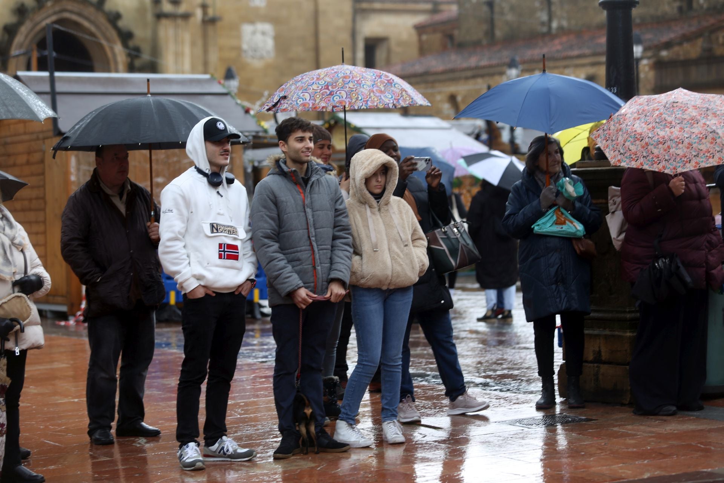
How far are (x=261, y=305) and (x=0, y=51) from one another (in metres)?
20.2

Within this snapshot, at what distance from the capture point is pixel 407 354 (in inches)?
297

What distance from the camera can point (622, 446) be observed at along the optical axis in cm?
643

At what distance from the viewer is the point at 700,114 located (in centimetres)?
702

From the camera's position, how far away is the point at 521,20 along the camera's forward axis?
47906 millimetres

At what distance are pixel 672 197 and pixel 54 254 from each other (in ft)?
35.2

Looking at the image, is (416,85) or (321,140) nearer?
(321,140)

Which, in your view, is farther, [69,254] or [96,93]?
[96,93]

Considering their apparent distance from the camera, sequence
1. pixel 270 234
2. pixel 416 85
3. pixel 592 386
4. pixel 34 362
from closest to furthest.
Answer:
pixel 270 234, pixel 592 386, pixel 34 362, pixel 416 85

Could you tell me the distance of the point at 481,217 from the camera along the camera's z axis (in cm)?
1470

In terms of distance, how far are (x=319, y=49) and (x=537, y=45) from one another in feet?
28.9

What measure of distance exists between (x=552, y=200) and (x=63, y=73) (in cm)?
1022

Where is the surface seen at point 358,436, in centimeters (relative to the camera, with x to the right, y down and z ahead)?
(-2, 117, 666)

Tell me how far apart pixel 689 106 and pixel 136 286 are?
373 centimetres

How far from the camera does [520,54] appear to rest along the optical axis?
44.2 meters

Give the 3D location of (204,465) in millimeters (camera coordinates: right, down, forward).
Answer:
(-886, 1263, 6254)

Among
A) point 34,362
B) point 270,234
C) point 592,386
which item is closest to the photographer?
point 270,234

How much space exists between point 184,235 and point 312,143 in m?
0.99

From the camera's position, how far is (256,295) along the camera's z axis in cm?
1561

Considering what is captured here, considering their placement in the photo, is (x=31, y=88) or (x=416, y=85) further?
(x=416, y=85)

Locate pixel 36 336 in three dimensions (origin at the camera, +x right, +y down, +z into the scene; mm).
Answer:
(-1757, 512, 5980)

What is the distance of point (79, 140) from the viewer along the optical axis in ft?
22.5

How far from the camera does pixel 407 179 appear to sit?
759 cm
